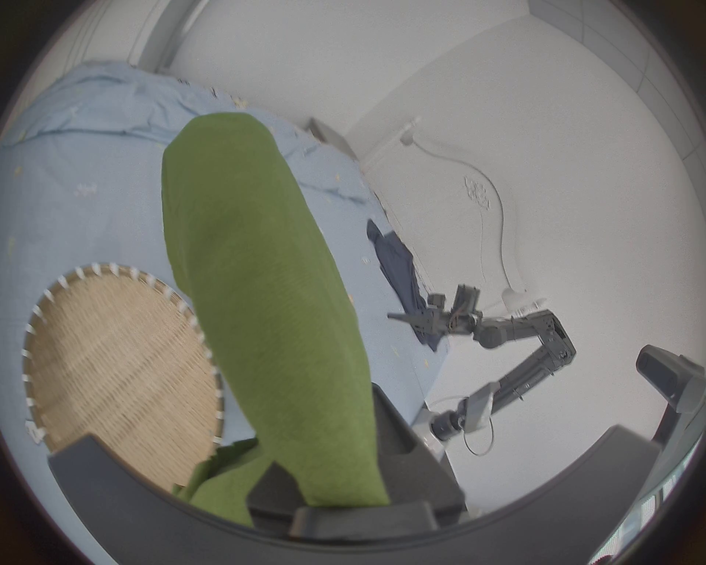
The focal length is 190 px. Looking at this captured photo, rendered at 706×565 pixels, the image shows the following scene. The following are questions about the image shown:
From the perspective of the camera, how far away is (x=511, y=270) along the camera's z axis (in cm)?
83.6

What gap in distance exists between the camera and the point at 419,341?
760mm

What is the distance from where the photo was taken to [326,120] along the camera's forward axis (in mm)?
1309

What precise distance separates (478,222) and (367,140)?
44.24 inches

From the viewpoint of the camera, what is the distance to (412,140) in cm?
109.5

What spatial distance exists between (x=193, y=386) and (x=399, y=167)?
4.814ft

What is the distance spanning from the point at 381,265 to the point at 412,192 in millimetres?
667

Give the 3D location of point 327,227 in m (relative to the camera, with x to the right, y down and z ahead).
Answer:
(-0.083, -0.193, 0.648)

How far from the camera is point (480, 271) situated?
36.99 inches

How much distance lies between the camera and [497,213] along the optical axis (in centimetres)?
84.9

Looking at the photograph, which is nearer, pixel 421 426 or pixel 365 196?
pixel 421 426

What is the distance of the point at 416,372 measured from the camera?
63.3 cm

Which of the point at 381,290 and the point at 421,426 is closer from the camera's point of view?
the point at 421,426

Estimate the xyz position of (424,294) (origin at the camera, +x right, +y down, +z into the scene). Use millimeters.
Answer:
(410, 68, 1041)

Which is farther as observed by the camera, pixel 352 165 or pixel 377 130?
pixel 377 130

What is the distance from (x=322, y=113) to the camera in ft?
4.043

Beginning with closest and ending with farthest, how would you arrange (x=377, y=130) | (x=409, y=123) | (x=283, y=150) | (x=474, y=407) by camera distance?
1. (x=474, y=407)
2. (x=283, y=150)
3. (x=409, y=123)
4. (x=377, y=130)

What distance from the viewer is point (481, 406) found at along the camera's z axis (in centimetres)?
38.6

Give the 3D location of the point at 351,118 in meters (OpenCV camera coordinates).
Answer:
(0.000, -1.467, 1.375)

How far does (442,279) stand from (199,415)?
1186 mm

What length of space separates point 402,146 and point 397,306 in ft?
3.725

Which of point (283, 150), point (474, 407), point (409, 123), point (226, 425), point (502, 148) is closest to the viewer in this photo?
point (226, 425)

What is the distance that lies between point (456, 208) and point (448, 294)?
0.508 m
